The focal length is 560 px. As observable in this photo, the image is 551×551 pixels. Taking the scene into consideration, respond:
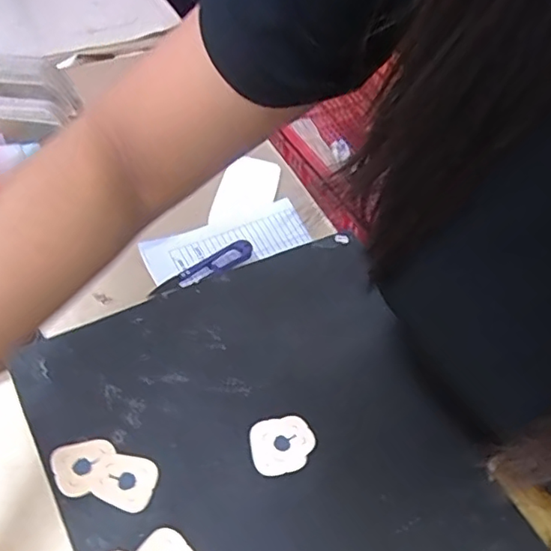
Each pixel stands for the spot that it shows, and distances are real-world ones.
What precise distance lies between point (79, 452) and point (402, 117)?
0.270 m

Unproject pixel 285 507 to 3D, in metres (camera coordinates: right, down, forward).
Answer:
(0.007, 0.146, 0.338)

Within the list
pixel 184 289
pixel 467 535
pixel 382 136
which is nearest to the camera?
pixel 382 136

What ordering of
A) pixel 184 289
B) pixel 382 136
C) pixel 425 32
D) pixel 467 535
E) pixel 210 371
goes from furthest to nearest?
pixel 184 289 → pixel 210 371 → pixel 467 535 → pixel 382 136 → pixel 425 32

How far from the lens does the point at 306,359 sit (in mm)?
416

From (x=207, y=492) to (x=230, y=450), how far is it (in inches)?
1.28

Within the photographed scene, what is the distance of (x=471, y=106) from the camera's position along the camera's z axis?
0.714ft

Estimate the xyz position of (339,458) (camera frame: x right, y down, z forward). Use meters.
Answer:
(0.043, 0.122, 0.364)

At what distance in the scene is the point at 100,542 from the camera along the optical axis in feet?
1.022

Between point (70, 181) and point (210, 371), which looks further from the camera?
point (210, 371)

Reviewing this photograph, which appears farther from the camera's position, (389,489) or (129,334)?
(129,334)

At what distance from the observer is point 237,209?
0.537 meters

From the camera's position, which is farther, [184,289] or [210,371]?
[184,289]

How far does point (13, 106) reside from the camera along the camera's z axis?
52.3 cm

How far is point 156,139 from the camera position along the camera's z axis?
327mm

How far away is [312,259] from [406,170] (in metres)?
0.242

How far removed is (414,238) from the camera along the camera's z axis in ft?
0.891

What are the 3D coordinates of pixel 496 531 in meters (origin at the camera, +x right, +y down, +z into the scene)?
(0.141, 0.163, 0.346)

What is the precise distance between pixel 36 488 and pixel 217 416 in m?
0.129

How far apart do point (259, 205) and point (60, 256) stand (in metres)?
0.271

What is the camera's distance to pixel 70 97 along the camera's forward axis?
0.596 meters

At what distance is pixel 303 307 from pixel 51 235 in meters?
0.212

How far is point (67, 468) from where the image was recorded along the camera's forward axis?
1.102ft
